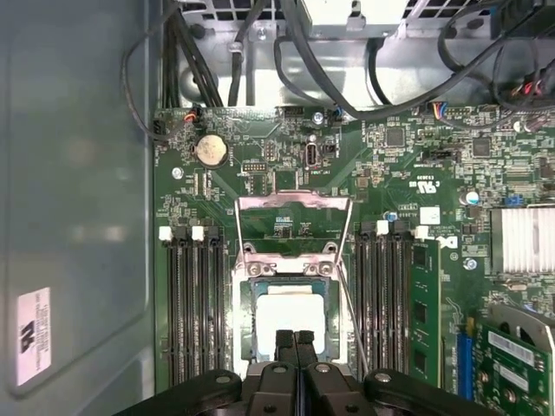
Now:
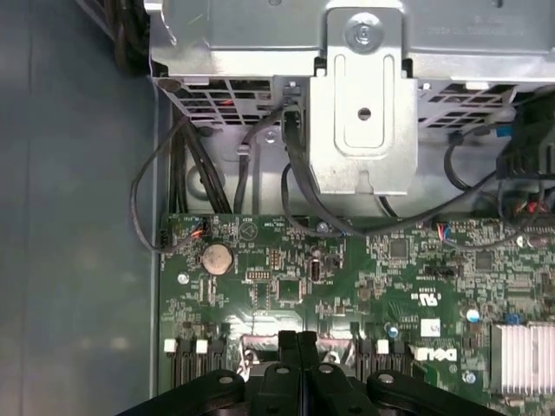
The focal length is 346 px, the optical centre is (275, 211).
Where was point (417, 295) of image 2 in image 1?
[415, 183]
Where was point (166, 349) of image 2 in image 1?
[161, 237]
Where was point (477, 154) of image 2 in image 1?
[471, 46]
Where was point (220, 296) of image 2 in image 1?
[216, 190]
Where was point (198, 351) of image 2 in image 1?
[194, 239]
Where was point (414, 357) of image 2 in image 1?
[415, 237]
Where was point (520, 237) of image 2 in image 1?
[517, 123]
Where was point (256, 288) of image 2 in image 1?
[252, 180]
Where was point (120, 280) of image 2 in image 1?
[113, 148]
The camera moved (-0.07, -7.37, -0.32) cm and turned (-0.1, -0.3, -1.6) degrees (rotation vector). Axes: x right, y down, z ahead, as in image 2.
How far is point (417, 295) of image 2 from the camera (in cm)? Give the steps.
In image 1: (415, 183)
Lens distortion: small
Without the rotation = (415, 183) rotated by (0.1, 0.3, 1.6) degrees = (418, 186)
Shift in y = 186 - 295 = -109 px
Pixels from centre = 186 - 211 = -25 px
Depth = (focal length * move down - pixels from centre * move ahead) / shift = (346 * (-7.37) - (-25) * (-0.32)) / (-109) = (-2550.02 - 8) / (-109) = -2558.02 / (-109) = 23.5 cm
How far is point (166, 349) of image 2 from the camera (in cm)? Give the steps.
In image 1: (161, 237)
Lens distortion: small
Without the rotation = (161, 237) rotated by (0.1, 0.3, 1.6) degrees = (162, 233)
Shift in y = 233 - 349 = -116 px
Pixels from centre = 233 - 211 = 22 px
Depth = (focal length * move down - pixels from centre * move ahead) / shift = (346 * (-7.37) - 22 * (-0.32)) / (-116) = (-2550.02 - (-7.04)) / (-116) = -2542.98 / (-116) = 21.9 cm
